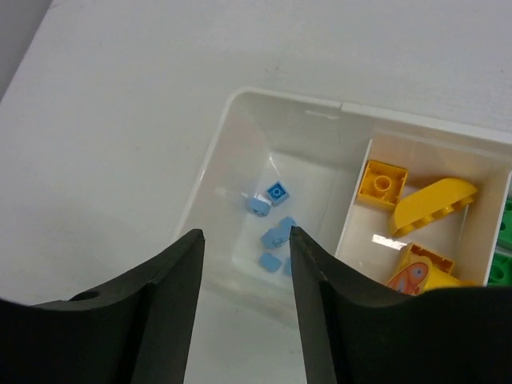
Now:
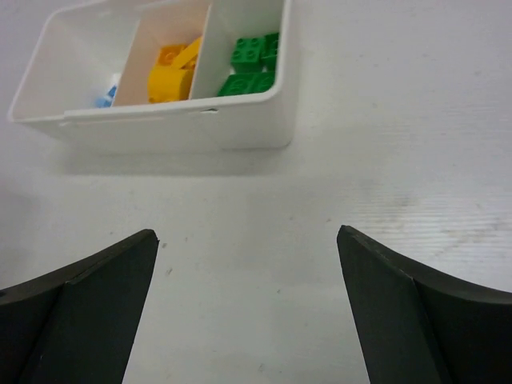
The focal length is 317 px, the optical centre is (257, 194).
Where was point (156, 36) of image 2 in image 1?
[374, 154]
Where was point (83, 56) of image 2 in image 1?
[250, 140]
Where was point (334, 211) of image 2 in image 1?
out of view
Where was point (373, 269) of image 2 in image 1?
on the gripper
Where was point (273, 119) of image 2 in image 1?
out of view
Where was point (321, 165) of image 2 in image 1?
out of view
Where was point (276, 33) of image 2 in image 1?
out of view
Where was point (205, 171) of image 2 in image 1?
hidden
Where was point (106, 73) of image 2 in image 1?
[263, 153]
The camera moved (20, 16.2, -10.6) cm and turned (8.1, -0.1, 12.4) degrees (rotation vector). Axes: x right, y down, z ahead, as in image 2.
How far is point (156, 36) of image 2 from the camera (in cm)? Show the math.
In image 1: (374, 154)
Lens distortion: small
Corrected for the turn = (374, 154) rotated by (-8.1, 0.1, -12.4) degrees = (367, 175)
Parallax in x = 367 - 156 = 211 px
Pixels from centre = 367 - 257 = 110 px
Depth = (focal length * move right - pixels from centre * move ahead) / parallax = (317 * 20 - 110 * (-10.6)) / 211 = (6340 - (-1166)) / 211 = 7506 / 211 = 35.6 cm
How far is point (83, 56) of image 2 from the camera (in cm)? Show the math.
In image 1: (250, 140)
Lens distortion: small
Corrected for the turn = (250, 140) rotated by (-8.1, 0.1, -12.4) degrees = (244, 188)
Parallax in x = 244 - 83 = 161 px
Pixels from centre = 244 - 257 = -13 px
Depth = (focal length * move right - pixels from centre * move ahead) / parallax = (317 * 20 - (-13) * (-10.6)) / 161 = (6340 - 137.8) / 161 = 6202.2 / 161 = 38.5 cm
